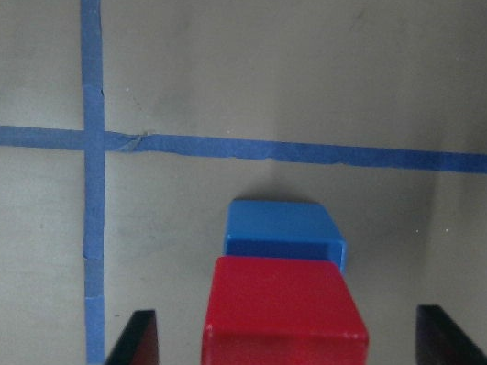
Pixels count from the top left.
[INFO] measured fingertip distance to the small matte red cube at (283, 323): 30 millimeters
